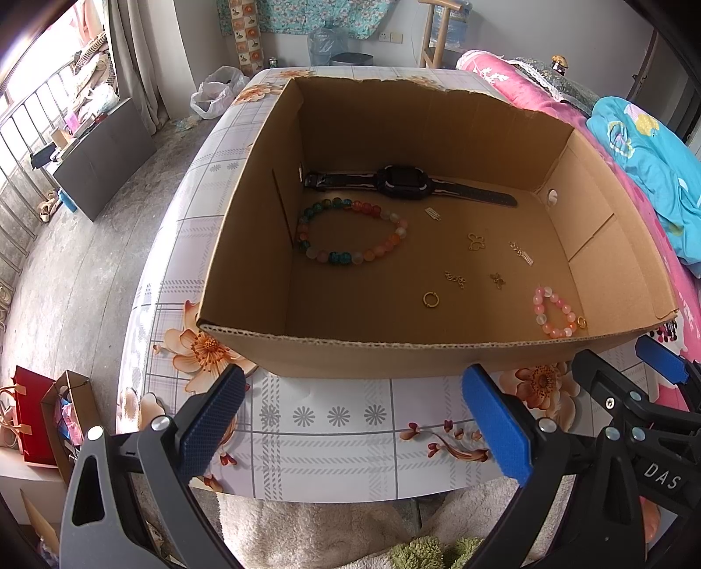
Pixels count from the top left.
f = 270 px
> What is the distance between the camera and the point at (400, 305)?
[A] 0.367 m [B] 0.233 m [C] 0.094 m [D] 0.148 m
[B] 0.233 m
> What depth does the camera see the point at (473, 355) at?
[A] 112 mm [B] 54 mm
[A] 112 mm
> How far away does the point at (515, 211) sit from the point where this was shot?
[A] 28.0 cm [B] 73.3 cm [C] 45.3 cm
[A] 28.0 cm
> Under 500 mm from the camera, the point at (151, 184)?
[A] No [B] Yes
[A] No
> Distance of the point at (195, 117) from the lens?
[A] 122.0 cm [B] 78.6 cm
[A] 122.0 cm
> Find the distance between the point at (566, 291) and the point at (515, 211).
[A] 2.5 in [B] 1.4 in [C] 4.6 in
[C] 4.6 in
